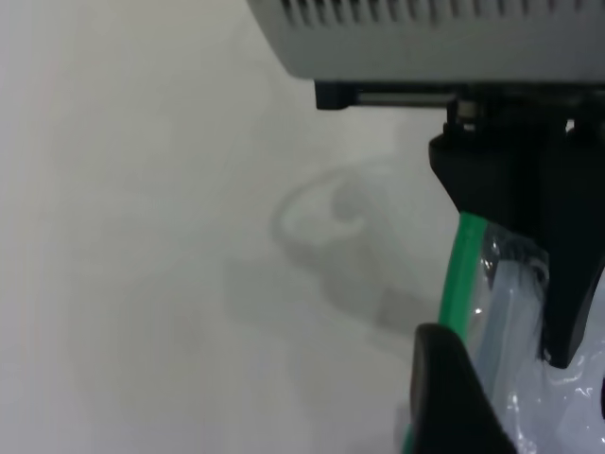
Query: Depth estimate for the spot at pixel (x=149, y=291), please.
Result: approx. 29.5 cm
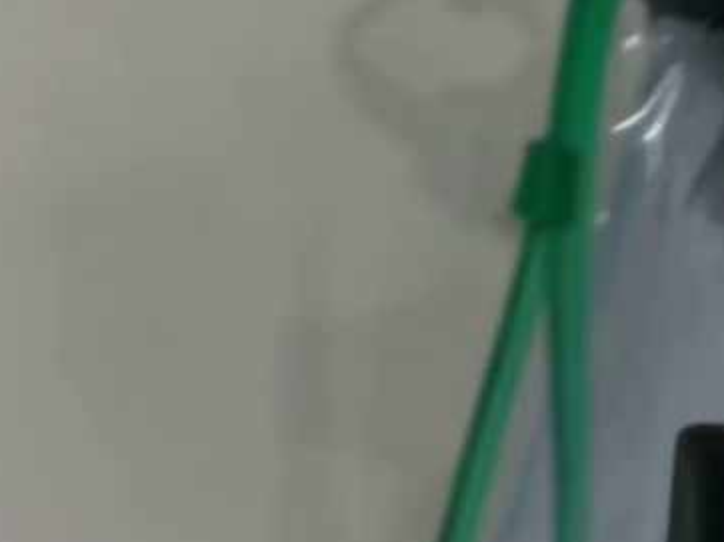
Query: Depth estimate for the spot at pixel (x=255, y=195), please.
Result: approx. 30.5 cm
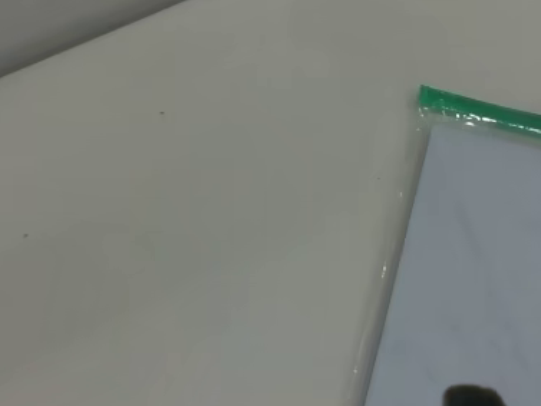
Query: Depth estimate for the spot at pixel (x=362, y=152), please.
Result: approx. 46.2 cm
